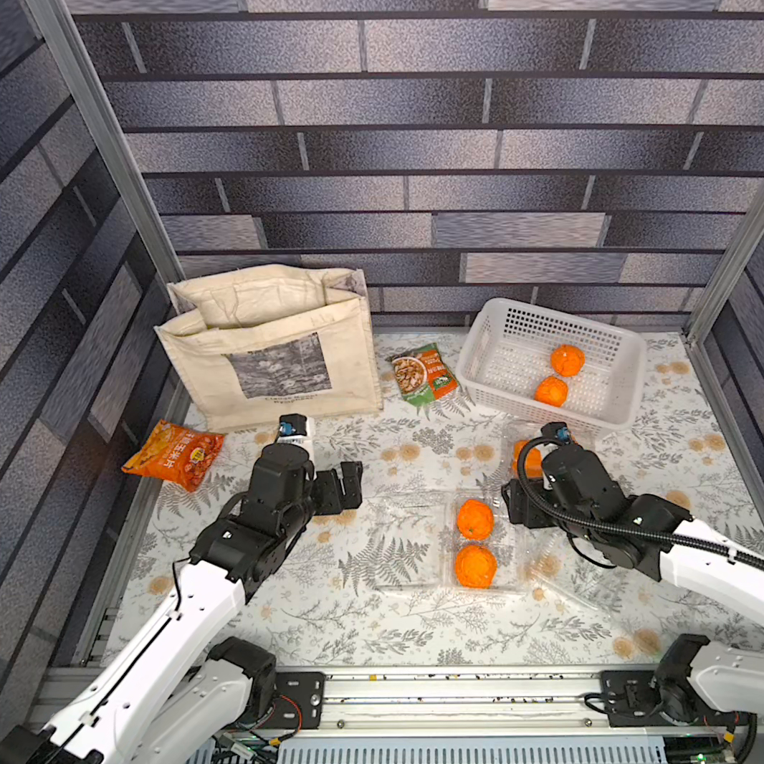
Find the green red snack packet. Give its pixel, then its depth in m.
(428, 383), 1.126 m
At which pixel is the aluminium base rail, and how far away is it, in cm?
(536, 707), 75.6 cm
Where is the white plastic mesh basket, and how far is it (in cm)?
(605, 395), 111.5 cm
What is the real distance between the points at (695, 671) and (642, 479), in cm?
39.9
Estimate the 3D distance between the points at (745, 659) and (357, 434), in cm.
71.2
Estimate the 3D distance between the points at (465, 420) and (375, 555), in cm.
33.0
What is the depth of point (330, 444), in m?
1.040
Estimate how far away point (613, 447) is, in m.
1.038
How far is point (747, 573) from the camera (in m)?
0.499
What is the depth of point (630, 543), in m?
0.568
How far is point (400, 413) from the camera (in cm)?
109.4
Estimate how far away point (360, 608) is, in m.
0.841
